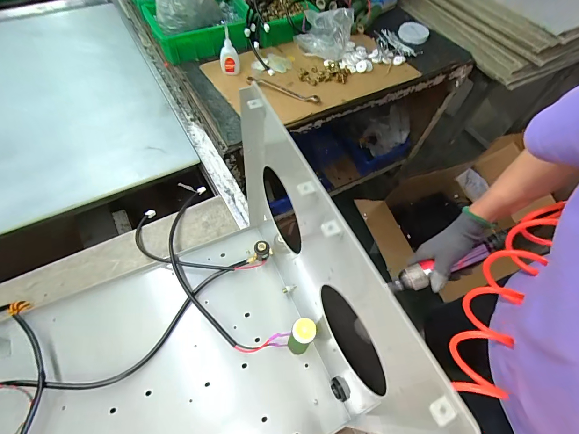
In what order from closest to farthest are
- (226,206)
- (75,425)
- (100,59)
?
(75,425) → (226,206) → (100,59)

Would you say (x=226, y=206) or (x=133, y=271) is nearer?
(x=133, y=271)

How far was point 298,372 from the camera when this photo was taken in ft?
1.454

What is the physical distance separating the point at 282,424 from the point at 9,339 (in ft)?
1.315

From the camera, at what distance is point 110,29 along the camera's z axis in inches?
34.86

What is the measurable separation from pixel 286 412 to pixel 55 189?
59.3cm

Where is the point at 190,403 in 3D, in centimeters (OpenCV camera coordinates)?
(-13.4, 25.0, 41.9)

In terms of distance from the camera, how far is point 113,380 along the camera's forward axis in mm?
421

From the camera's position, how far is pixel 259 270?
0.508 meters

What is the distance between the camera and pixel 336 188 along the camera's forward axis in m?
1.120

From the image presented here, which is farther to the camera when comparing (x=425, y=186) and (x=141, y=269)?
(x=425, y=186)

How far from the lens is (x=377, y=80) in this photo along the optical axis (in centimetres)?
80.0

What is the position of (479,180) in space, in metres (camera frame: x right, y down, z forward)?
(0.775, -0.148, 1.273)

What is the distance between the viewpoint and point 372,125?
44.23 inches

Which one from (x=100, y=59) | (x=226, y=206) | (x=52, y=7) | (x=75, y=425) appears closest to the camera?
(x=75, y=425)

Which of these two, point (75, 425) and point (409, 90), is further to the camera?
point (409, 90)

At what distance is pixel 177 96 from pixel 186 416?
66.7 cm

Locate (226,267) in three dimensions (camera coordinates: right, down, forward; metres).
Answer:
(-0.101, 0.081, 0.500)

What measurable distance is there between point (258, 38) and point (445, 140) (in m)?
0.746

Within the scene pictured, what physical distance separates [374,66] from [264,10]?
338 millimetres

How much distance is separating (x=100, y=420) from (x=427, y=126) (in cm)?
113.2

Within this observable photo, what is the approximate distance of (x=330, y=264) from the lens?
0.536 metres

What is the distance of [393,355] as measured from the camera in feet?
1.530
